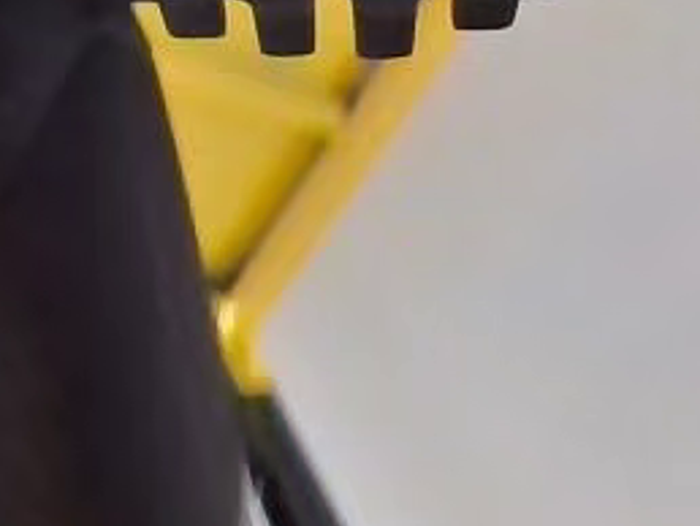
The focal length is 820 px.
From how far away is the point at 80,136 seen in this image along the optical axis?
0.175 ft

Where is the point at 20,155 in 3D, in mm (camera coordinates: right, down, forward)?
(-21, -7, 50)

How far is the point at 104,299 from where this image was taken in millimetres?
57

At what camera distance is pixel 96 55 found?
0.054 metres

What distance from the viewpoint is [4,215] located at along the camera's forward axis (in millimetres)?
49

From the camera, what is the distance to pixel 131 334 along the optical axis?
0.196 ft

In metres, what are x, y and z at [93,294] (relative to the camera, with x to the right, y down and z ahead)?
(-0.018, 0.002, 0.056)

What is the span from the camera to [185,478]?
0.222 ft

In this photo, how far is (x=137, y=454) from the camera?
0.206 feet

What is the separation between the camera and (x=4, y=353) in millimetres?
52

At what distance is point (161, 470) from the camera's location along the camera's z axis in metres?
0.065
